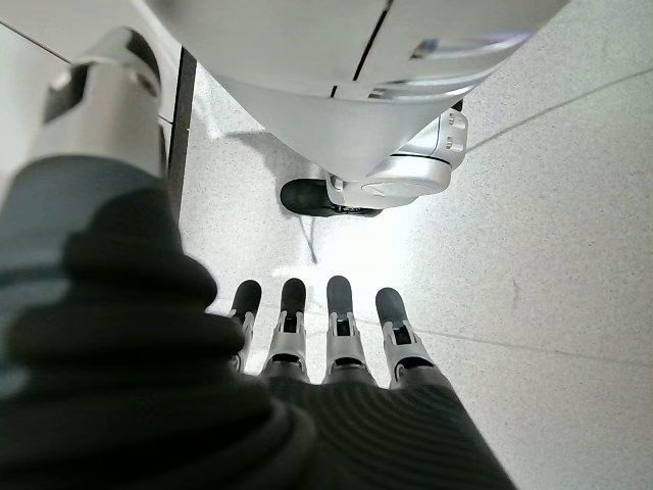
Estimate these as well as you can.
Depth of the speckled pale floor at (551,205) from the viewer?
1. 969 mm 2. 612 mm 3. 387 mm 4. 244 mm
2. 612 mm
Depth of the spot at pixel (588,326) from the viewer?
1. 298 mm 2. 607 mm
2. 607 mm
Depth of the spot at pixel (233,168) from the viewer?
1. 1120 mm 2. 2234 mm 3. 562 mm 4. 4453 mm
3. 562 mm
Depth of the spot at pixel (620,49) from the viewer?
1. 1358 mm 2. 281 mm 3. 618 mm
3. 618 mm
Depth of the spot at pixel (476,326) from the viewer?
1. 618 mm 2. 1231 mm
1. 618 mm
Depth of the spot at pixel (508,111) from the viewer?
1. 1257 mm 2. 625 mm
2. 625 mm
